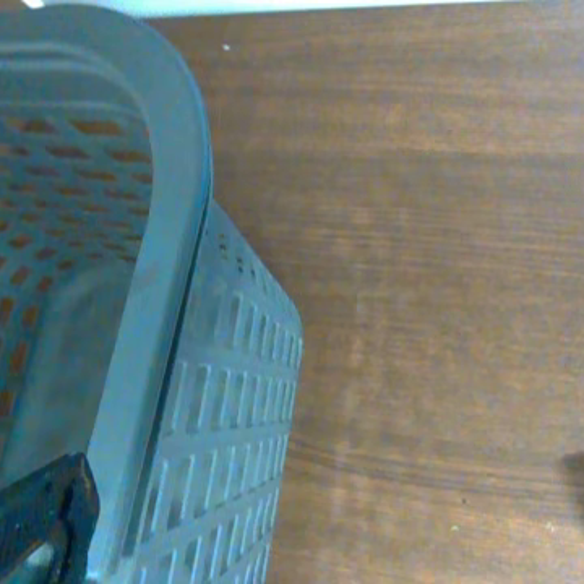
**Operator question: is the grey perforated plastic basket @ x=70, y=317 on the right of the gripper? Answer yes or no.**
no

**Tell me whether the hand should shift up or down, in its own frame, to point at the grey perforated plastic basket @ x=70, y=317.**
down

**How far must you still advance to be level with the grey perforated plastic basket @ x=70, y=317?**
325 millimeters

